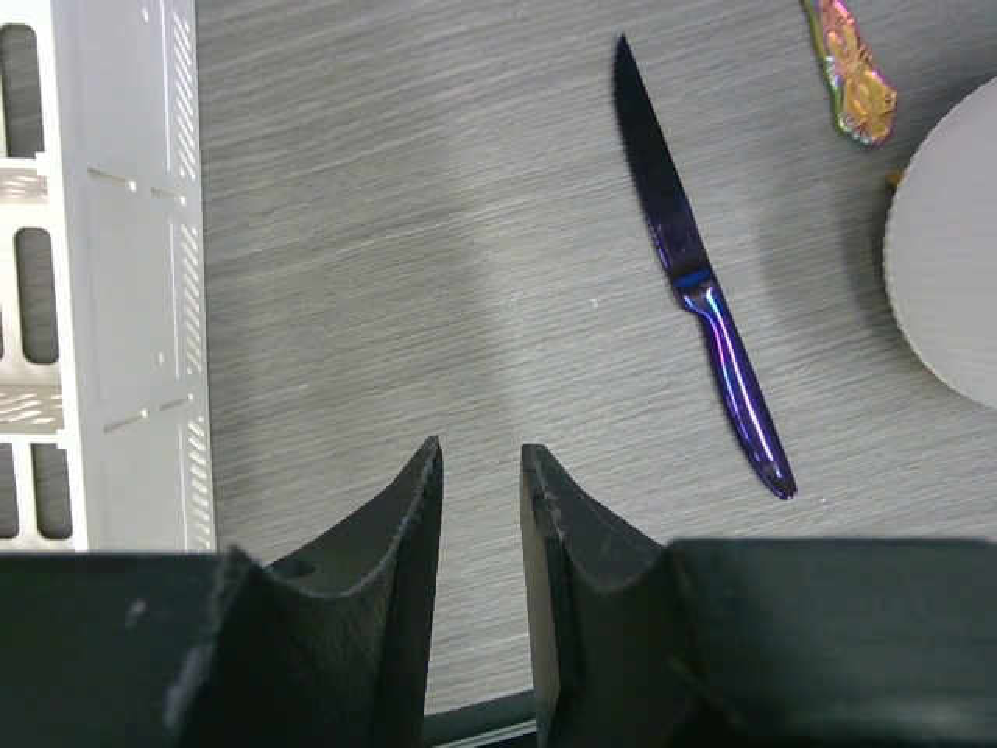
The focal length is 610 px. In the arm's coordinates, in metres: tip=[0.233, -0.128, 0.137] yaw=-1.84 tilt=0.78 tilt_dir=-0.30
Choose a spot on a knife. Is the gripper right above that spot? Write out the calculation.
Knife: pixel (651, 167)
Spot straight below the gripper: (482, 389)
Offset right in the image ~ 0.072 m
Offset up in the image ~ 0.097 m
Image right, in the arm's axes = (cos(yaw), sin(yaw)) = (cos(-1.84), sin(-1.84)) = (-0.266, -0.964)
Image up, in the arm's axes = (-sin(yaw), cos(yaw)) = (0.964, -0.266)
Move = offset right * image right + offset up * image up = 0.072 * (-0.266, -0.964) + 0.097 * (0.964, -0.266) = (0.074, -0.095) m
Goal = tip + move = (0.233, -0.128) + (0.074, -0.095) = (0.307, -0.223) m
Distance to move = sqrt(0.074**2 + (-0.095)**2) = 0.120 m
Lined up (within 0.02 m)? 0.120 >= 0.02, so no
